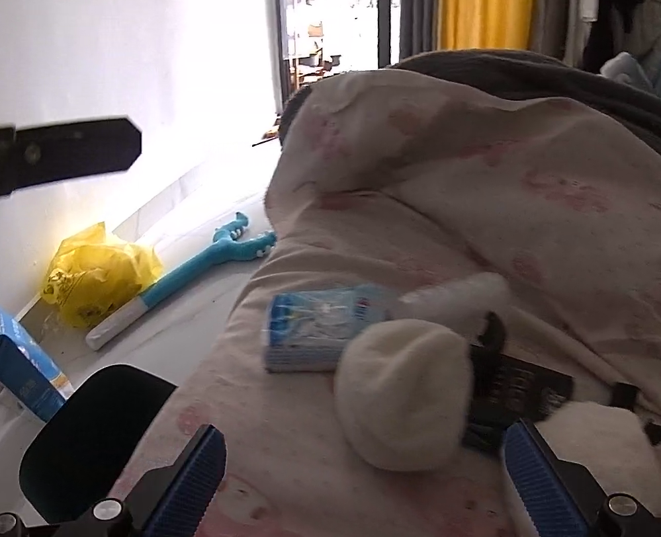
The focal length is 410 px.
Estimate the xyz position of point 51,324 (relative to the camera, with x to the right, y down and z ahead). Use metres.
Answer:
(-0.796, 0.132, 0.947)

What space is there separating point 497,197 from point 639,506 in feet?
0.892

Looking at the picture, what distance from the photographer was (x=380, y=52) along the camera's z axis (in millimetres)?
2057

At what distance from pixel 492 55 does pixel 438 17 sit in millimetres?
1581

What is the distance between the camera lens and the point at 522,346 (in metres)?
0.235

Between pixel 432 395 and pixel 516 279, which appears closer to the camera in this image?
pixel 432 395

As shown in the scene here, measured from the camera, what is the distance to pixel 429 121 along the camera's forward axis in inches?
12.73

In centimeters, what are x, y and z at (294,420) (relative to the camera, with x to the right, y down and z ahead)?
(-1.9, 7.5, 19.2)

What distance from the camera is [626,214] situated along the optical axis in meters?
0.224

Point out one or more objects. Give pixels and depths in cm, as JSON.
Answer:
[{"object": "tissue pack", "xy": [318, 330], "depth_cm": 22.2}, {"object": "white ball", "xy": [404, 396], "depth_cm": 14.7}]

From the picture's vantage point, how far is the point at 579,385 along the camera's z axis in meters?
0.208

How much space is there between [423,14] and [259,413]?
6.275 ft

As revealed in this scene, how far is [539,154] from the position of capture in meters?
0.287

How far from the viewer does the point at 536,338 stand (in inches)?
9.38

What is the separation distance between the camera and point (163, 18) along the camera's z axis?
122.5cm

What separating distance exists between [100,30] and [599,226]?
1.377 m

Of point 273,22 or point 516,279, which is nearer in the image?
point 516,279

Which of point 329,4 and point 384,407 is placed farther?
point 329,4
